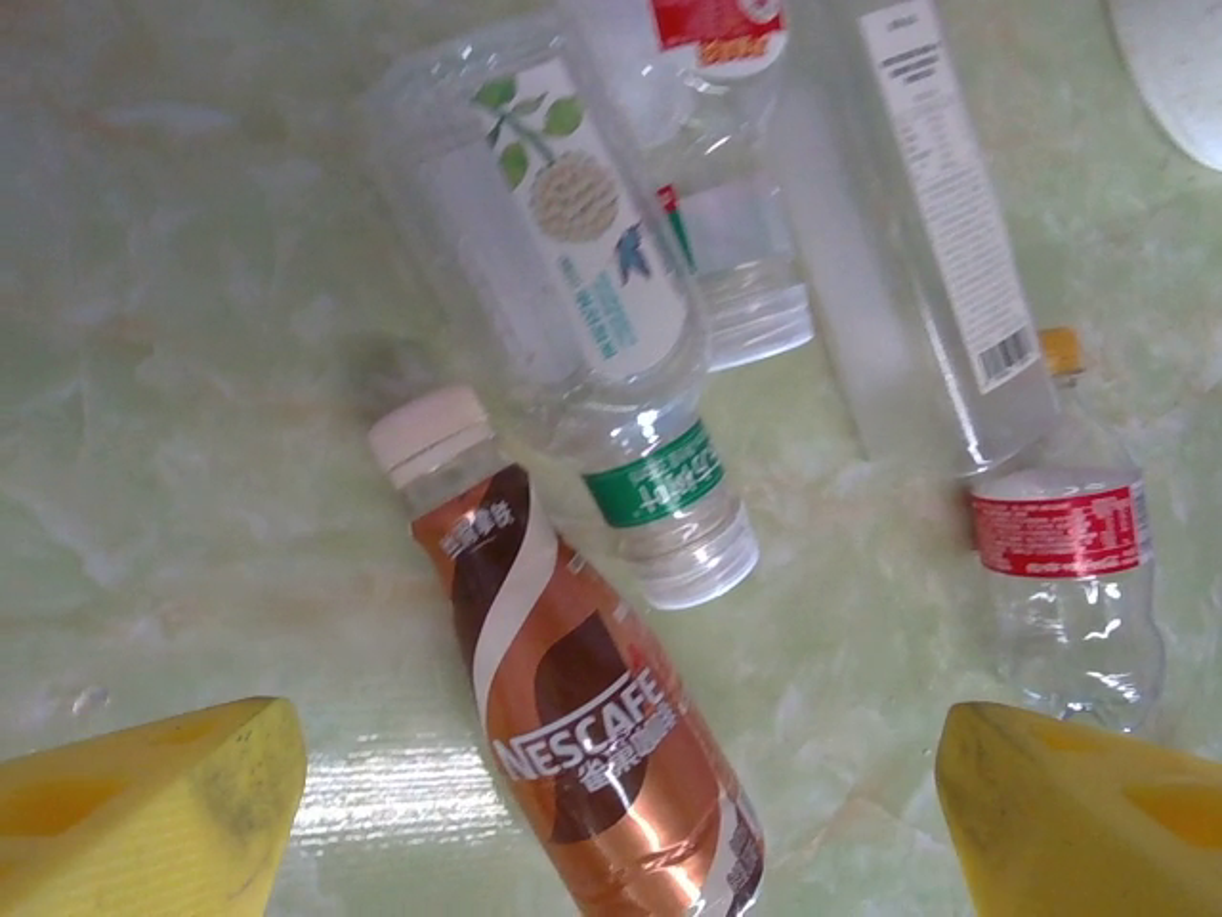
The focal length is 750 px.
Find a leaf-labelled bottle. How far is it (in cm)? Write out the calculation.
Pixel: (556, 213)
Opposite edges: (449, 45), (711, 599)
Span in pixels = √((711 − 449)² + (599 − 45)²) = 613 px
Actual span ≈ 16.0 cm
Depth = focal length × actual span / span in pixels = 750 × 16.0 / 613 = 19.6 cm
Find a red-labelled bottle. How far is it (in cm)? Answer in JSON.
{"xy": [1064, 562], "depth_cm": 28.2}
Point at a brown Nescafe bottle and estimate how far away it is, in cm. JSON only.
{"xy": [602, 734], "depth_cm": 19.0}
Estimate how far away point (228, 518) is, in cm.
20.4
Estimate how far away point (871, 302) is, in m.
0.259
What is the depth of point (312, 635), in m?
0.213
